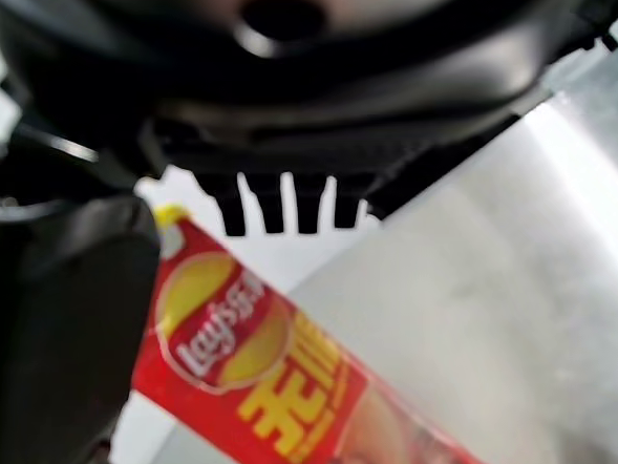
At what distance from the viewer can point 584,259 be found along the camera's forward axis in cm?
19.0

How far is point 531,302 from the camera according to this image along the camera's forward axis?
0.20 meters

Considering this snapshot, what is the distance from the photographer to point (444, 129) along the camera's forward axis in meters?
0.07

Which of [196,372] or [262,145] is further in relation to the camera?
[196,372]

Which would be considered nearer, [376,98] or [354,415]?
[376,98]

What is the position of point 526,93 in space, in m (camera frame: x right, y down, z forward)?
(0.041, -0.026, 0.062)

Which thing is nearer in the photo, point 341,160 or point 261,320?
point 341,160

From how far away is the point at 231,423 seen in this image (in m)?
0.11

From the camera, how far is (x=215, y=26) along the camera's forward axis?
47 mm

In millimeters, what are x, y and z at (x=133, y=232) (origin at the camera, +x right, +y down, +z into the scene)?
(-34, 0, 61)

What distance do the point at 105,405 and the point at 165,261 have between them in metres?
0.06

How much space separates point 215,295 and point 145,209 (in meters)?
0.07

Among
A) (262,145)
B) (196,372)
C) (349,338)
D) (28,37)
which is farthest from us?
(349,338)

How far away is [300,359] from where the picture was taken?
0.13 meters

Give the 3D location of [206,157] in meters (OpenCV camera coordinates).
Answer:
(-0.024, -0.017, 0.074)

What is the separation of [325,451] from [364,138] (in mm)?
116

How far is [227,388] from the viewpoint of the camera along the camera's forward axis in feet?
0.38

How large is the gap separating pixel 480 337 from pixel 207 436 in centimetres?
18.1

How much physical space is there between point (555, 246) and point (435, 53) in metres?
0.22

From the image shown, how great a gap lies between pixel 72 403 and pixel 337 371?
3.79 inches

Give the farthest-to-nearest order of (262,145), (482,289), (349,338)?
1. (349,338)
2. (482,289)
3. (262,145)

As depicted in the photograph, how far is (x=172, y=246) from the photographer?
0.387 ft

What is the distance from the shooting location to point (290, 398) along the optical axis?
0.395ft
